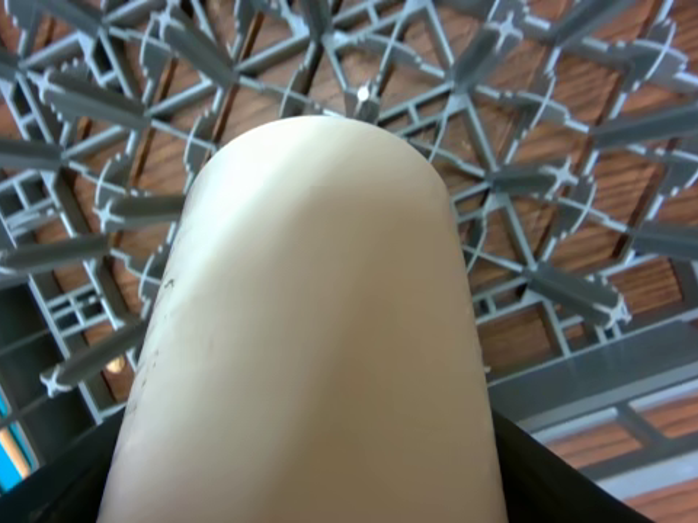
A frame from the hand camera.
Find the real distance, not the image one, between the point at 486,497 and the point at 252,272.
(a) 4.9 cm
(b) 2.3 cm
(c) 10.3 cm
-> a
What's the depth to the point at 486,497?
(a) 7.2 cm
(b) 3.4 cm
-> a
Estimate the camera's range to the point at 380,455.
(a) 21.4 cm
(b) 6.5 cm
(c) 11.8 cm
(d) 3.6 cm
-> b
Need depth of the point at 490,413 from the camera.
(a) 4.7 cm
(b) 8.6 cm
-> b
